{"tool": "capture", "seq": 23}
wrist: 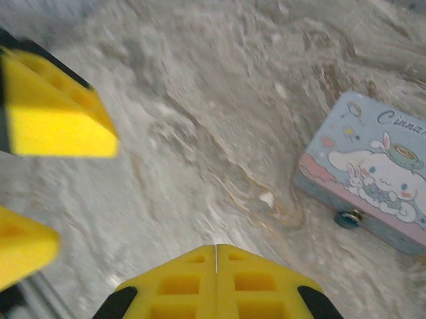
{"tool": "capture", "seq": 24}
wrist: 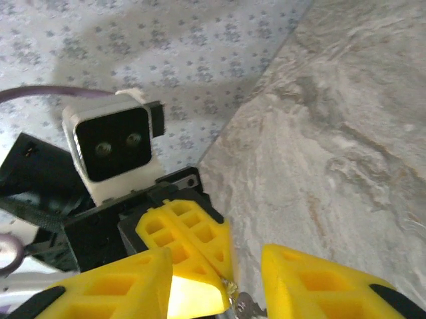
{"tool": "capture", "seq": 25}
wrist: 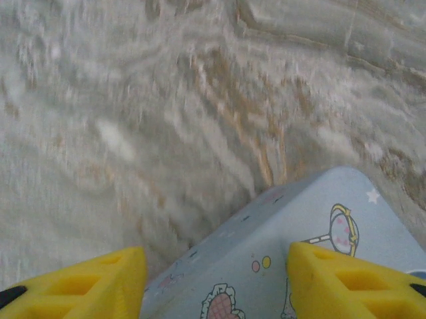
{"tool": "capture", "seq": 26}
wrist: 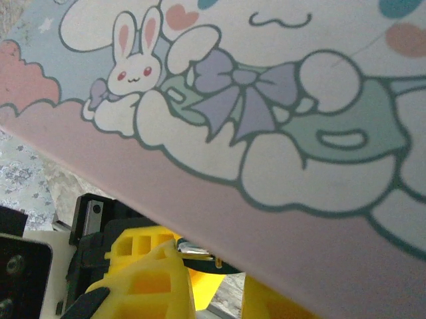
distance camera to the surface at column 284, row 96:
5.5 cm.
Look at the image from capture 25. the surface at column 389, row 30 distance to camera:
21.7 cm.
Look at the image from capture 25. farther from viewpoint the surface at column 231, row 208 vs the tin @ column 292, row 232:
The surface at column 231, row 208.
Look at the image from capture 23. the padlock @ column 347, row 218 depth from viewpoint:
31.5 cm.
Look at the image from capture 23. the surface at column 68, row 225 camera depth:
40.0 cm.
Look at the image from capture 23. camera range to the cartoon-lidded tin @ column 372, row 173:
28.6 cm.
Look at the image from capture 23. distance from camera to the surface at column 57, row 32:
57.1 cm.
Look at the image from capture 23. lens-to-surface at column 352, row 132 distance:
30.5 cm.
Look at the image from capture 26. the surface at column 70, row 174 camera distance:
45.5 cm.
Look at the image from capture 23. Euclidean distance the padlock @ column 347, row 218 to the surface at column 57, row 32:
67.1 cm.
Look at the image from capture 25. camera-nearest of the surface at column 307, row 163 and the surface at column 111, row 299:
The surface at column 111, row 299.
